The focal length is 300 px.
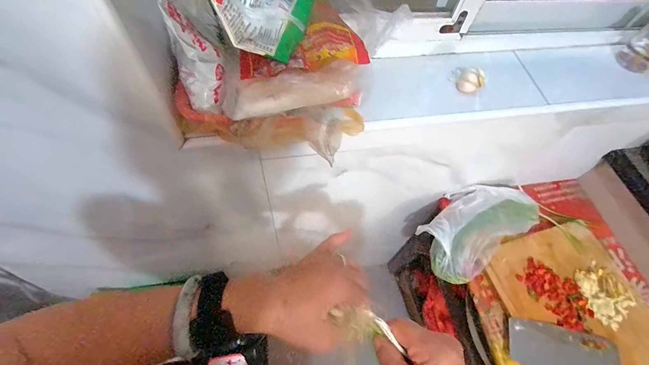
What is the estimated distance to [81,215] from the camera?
0.739 meters

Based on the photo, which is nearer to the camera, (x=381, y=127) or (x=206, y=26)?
(x=206, y=26)

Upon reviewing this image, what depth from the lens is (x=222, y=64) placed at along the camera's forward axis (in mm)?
381

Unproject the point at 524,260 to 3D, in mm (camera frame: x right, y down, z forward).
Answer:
(453, 177, 678)

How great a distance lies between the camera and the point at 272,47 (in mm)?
338

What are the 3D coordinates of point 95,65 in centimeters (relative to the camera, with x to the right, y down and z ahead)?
(-39.2, -20.0, 51.0)

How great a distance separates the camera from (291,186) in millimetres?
592

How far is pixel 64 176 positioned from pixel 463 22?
2.857 ft

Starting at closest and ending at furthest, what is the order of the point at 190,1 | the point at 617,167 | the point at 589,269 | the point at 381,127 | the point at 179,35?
the point at 179,35 < the point at 190,1 < the point at 381,127 < the point at 589,269 < the point at 617,167

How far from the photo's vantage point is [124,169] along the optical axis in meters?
0.727

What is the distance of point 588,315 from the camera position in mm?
615

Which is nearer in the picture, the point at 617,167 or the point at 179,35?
the point at 179,35

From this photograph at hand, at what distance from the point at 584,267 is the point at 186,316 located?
82.3 centimetres

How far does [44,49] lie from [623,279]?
115.5 centimetres

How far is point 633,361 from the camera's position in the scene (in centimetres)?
61.5

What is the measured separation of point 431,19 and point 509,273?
55.5cm

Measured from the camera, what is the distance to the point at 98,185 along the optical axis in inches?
28.39

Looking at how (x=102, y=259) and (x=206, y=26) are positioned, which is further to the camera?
(x=102, y=259)

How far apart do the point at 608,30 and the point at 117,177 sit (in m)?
1.165

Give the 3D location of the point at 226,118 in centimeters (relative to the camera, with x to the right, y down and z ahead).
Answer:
(-12.4, -8.1, 38.0)

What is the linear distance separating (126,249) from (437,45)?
36.97 inches

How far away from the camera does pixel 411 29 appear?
50.4cm

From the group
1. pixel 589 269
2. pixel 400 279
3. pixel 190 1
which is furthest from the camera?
pixel 400 279
